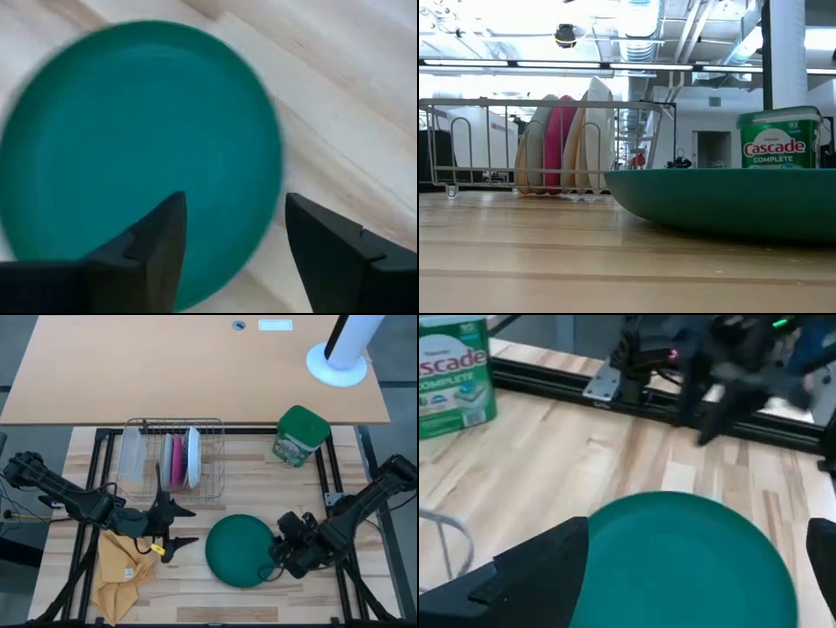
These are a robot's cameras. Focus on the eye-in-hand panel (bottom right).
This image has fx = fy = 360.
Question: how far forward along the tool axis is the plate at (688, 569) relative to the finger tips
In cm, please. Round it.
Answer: 26

